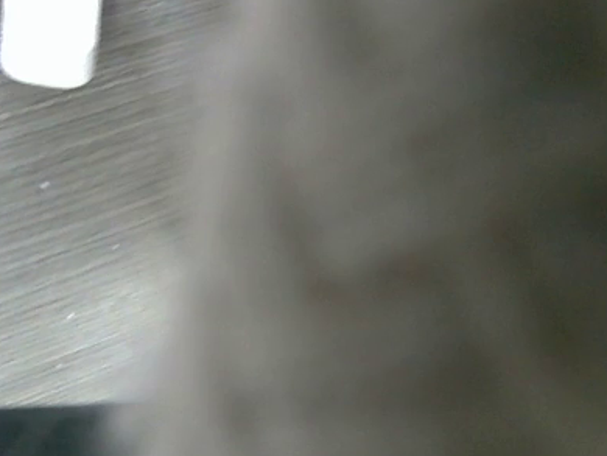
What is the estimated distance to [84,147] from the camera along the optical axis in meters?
0.23

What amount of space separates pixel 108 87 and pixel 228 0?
2.25 inches

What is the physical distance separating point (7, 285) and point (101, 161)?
60 millimetres

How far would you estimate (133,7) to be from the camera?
226 mm

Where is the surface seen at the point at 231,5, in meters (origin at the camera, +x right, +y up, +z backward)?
(-0.028, 0.087, -0.237)

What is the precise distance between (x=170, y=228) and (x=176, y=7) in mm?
86

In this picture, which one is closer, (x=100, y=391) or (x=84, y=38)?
(x=84, y=38)

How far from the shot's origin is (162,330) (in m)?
0.26

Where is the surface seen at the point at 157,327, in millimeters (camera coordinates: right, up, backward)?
(-61, -42, -255)

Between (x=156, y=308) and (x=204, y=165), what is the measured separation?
0.206 ft

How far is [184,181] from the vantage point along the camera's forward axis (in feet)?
0.81

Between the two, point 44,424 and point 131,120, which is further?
point 131,120

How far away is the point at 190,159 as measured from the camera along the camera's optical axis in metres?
0.24

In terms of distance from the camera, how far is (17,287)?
23.3 cm

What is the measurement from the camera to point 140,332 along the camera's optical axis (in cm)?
25.3

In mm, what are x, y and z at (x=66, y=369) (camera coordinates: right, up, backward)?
(-96, -57, -246)

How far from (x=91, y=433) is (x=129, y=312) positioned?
225 millimetres

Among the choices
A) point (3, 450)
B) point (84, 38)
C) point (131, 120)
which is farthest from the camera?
point (131, 120)

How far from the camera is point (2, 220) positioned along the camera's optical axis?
226 millimetres

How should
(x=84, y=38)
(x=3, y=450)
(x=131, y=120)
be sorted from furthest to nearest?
(x=131, y=120) → (x=84, y=38) → (x=3, y=450)

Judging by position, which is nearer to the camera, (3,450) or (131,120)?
(3,450)

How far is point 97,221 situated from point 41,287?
1.31 inches

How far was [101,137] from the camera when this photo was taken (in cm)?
23.2
